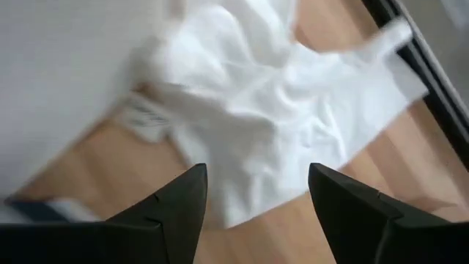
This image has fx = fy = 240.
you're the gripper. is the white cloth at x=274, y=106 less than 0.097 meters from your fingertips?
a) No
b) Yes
a) No
